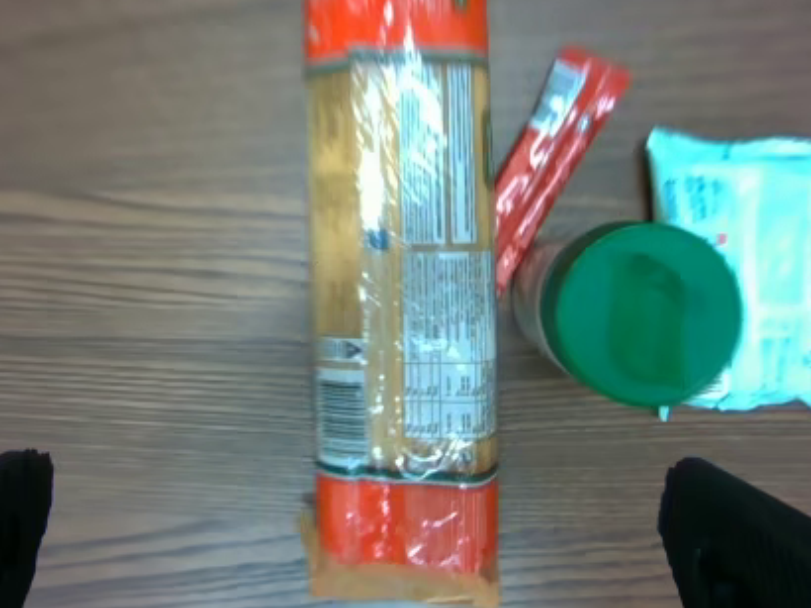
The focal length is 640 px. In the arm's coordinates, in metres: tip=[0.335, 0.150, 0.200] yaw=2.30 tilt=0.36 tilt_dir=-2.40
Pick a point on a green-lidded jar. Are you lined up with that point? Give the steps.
Green-lidded jar: pixel (626, 292)
Going straight down, the gripper lands at: (364, 307)
Gap right in the picture ≈ 0.092 m
Gap up in the picture ≈ 0.013 m
Picture right, in the arm's axes = (cos(yaw), sin(yaw)) = (cos(2.30), sin(2.30)) = (-0.666, 0.746)
Picture up, in the arm's axes = (-sin(yaw), cos(yaw)) = (-0.746, -0.666)
Move = gap right * picture right + gap up * picture up = 0.092 * (-0.666, 0.746) + 0.013 * (-0.746, -0.666) = (-0.071, 0.060) m
New position = tip + move = (0.335, 0.150) + (-0.071, 0.060) = (0.264, 0.210) m
Distance to move = sqrt((-0.071)^2 + 0.060^2) = 0.093 m
Lined up (within 0.02 m)? 0.093 >= 0.02, so no
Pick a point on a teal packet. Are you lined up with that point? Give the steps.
Teal packet: pixel (744, 193)
Going straight down, the gripper lands at: (364, 307)
Gap right in the picture ≈ 0.164 m
Gap up in the picture ≈ 0.048 m
Picture right, in the arm's axes = (cos(yaw), sin(yaw)) = (cos(2.30), sin(2.30)) = (-0.666, 0.746)
Picture up, in the arm's axes = (-sin(yaw), cos(yaw)) = (-0.746, -0.666)
Move = gap right * picture right + gap up * picture up = 0.164 * (-0.666, 0.746) + 0.048 * (-0.746, -0.666) = (-0.145, 0.090) m
New position = tip + move = (0.335, 0.150) + (-0.145, 0.090) = (0.190, 0.240) m
Distance to move = sqrt((-0.145)^2 + 0.090^2) = 0.171 m
Lined up (within 0.02 m)? 0.171 >= 0.02, so no
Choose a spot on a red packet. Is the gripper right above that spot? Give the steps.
Red packet: pixel (586, 86)
Going straight down, the gripper lands at: (364, 307)
Gap right in the picture ≈ 0.101 m
Gap up in the picture ≈ 0.098 m
Picture right, in the arm's axes = (cos(yaw), sin(yaw)) = (cos(2.30), sin(2.30)) = (-0.666, 0.746)
Picture up, in the arm's axes = (-sin(yaw), cos(yaw)) = (-0.746, -0.666)
Move = gap right * picture right + gap up * picture up = 0.101 * (-0.666, 0.746) + 0.098 * (-0.746, -0.666) = (-0.140, 0.010) m
New position = tip + move = (0.335, 0.150) + (-0.140, 0.010) = (0.195, 0.160) m
Distance to move = sqrt((-0.140)^2 + 0.010^2) = 0.140 m
Lined up (within 0.02 m)? 0.140 >= 0.02, so no
